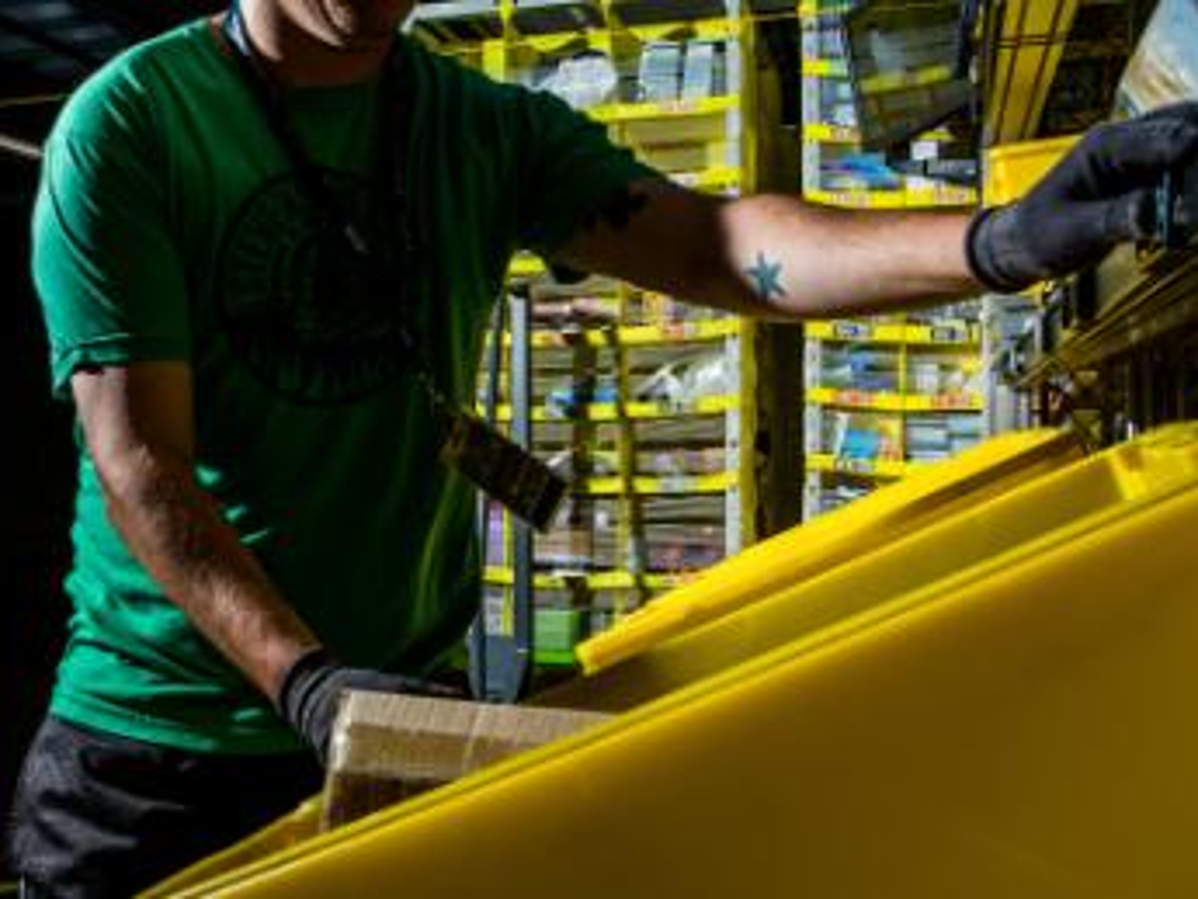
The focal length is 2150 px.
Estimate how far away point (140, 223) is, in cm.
191.4
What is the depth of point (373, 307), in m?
2.061
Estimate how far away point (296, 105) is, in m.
2.046
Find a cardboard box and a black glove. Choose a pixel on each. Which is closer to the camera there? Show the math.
Cardboard box: pixel (425, 748), depth ≈ 139.1 cm
Black glove: pixel (1081, 203), depth ≈ 161.5 cm
Comparison: 139.1 < 161.5
Answer: cardboard box
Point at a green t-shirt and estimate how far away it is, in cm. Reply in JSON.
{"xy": [286, 348], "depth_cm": 202.1}
